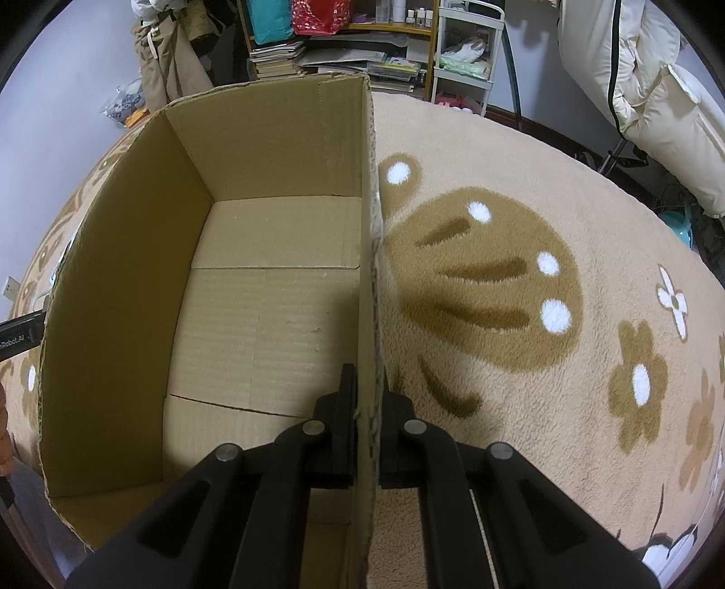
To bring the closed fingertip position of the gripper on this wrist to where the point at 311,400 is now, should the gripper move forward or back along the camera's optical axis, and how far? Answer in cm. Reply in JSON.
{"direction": "forward", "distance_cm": 3.1}

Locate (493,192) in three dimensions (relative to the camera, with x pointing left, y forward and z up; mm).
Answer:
(-124, 225, 102)

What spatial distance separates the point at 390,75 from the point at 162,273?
39.77 inches

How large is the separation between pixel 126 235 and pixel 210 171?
92mm

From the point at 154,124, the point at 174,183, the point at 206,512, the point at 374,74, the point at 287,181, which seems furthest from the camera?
the point at 374,74

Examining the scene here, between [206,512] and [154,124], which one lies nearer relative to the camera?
[206,512]

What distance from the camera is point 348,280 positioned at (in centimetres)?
19.0

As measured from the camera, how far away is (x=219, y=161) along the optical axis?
174 mm

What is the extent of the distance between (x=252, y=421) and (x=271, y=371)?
35 mm

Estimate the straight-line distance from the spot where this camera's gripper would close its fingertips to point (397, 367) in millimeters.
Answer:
44

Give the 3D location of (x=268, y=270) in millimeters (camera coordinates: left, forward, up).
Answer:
(67, 194, 22)

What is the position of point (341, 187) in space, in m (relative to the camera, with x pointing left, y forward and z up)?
(0.015, 0.208, 0.090)

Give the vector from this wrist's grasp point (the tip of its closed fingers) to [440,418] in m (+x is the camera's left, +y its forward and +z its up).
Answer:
(-0.047, 0.024, -0.034)

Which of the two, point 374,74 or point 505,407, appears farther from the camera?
point 374,74

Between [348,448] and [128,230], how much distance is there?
0.546 ft

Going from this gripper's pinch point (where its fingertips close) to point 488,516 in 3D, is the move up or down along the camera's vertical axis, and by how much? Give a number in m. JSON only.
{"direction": "down", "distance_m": 0.021}

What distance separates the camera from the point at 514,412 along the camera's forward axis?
15.1 centimetres

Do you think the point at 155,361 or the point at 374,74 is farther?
the point at 374,74

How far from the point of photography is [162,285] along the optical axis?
0.159m

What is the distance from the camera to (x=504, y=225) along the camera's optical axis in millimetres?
209

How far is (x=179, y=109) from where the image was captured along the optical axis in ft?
0.403

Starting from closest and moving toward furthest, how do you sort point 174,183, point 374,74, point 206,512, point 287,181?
point 206,512, point 174,183, point 287,181, point 374,74

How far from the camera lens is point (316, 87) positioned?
0.126 metres

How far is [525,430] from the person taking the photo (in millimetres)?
146

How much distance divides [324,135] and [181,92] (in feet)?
3.904

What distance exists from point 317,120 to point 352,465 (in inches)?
7.07

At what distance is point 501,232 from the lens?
20.6cm
